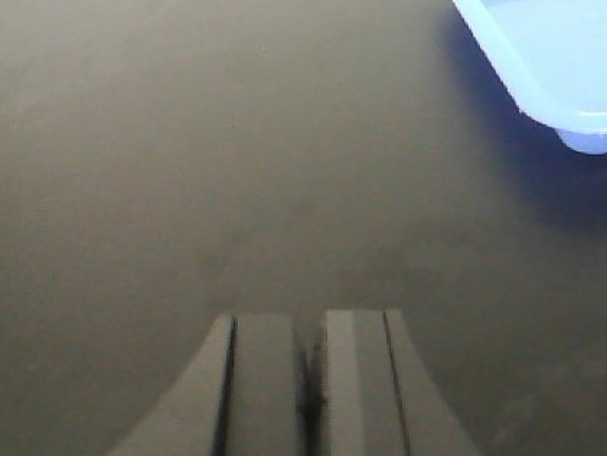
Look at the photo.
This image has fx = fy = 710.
1. Which is further into the scene, the point at (368, 90) or the point at (18, 308)?
(A) the point at (368, 90) (B) the point at (18, 308)
A
2. i need the depth for the point at (126, 71)
(A) 85.0cm (B) 48.1cm
B
3. How much larger is the depth of the point at (302, 74) than that of the point at (411, 387)?
(A) 143.9cm (B) 34.0cm (C) 16.6cm (D) 70.0cm
B
